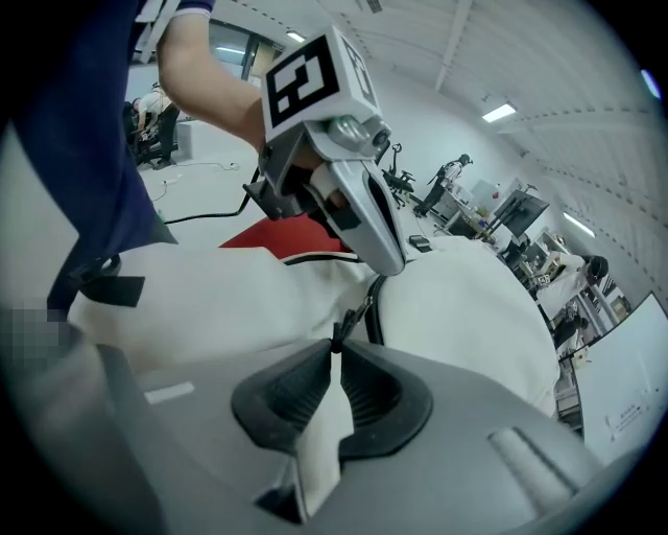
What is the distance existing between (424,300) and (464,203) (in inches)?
147.18

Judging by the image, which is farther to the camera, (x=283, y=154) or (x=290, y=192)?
(x=290, y=192)

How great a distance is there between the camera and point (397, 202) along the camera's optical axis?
3.013 meters

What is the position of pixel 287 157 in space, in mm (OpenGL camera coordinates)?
(-36, 76, -97)

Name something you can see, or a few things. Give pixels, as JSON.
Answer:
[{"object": "zipper track", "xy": [373, 310]}]

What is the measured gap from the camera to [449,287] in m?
0.167

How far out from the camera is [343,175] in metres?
0.102

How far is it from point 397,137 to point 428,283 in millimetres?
4468

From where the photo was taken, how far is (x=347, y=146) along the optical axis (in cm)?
10.3

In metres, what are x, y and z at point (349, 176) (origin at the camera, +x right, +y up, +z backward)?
(0.008, 0.063, -0.105)

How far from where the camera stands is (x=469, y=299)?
155mm

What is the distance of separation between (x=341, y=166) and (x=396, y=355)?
0.127 metres

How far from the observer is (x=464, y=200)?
2.581m

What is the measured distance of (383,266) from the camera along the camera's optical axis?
0.135 m

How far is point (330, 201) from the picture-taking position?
0.114 m

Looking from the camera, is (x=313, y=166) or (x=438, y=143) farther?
(x=438, y=143)

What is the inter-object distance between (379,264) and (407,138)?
4.484 m

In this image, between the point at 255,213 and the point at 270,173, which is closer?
the point at 270,173
